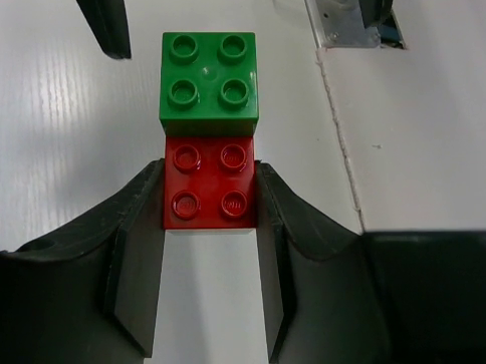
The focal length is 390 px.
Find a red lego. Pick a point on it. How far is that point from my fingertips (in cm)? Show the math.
Where the fingertips would meet: pixel (210, 172), depth ~ 14.9 cm
Red lego: pixel (208, 168), depth ~ 13.8 cm
Ahead = object depth - fingertip depth = 13.8 - 14.9 = -1.1 cm
Right of the fingertips ~ 0.0 cm
Down from the fingertips ~ -0.3 cm
Distance = sqrt(ahead**2 + right**2 + down**2) = sqrt((-1.1)**2 + 0.0**2 + (-0.3)**2) = 1.1 cm
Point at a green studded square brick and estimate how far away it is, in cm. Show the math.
Location: (208, 70)
Edge pixels: (209, 33), (209, 135)
Span in pixels = 135 - 33 = 102 px
Actual span ~ 3.5 cm
Distance from the camera = focal length * actual span / span in pixels = 390 * 3.5 / 102 = 13.4 cm
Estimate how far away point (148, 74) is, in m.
0.373
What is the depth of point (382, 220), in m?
0.399
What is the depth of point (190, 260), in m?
0.329
